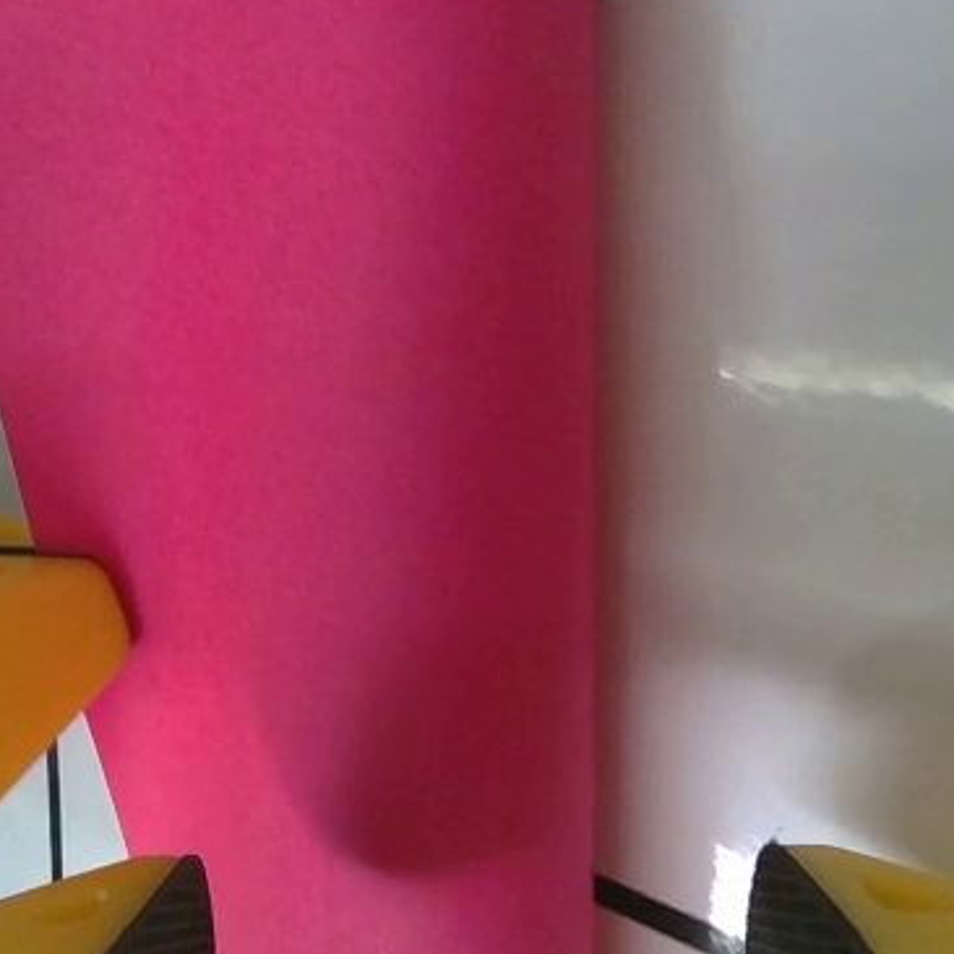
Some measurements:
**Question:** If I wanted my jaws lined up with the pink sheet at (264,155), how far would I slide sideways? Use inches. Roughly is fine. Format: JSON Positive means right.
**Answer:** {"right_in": -1}

